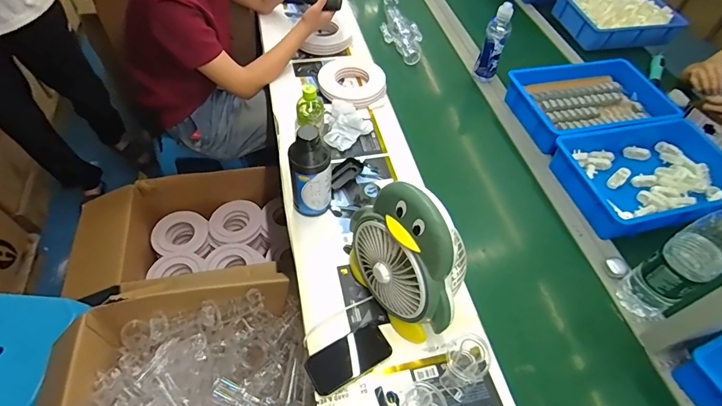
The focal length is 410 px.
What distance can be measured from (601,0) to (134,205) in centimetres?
184.0

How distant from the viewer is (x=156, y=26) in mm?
1013

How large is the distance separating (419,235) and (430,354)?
276mm

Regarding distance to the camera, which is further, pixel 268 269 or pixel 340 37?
pixel 340 37

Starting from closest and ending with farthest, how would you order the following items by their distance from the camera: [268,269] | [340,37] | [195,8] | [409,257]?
1. [409,257]
2. [195,8]
3. [268,269]
4. [340,37]

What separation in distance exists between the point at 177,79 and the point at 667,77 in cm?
159.3

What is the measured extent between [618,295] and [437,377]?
0.46 meters

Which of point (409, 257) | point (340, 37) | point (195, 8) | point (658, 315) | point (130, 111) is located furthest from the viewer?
point (130, 111)

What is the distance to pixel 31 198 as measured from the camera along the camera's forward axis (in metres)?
1.72

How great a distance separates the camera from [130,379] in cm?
89.7

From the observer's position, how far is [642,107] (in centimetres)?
120.3

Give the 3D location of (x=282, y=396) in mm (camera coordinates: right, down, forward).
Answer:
(-175, 430, 905)

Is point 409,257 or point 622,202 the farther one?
point 622,202

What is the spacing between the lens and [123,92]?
1.83 meters

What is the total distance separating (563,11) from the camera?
151.0 cm

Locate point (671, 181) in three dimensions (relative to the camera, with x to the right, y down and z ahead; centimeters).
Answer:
(80.8, -5.6, 106.0)

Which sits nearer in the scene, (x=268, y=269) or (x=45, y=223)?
(x=268, y=269)

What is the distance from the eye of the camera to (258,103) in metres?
1.32

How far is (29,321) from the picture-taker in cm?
101.9

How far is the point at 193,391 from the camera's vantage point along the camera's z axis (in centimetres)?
87.3

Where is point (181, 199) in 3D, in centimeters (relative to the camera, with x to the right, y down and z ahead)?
(-65.8, -1.2, 149.3)

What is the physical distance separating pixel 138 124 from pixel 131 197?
0.63m

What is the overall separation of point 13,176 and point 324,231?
151.6cm
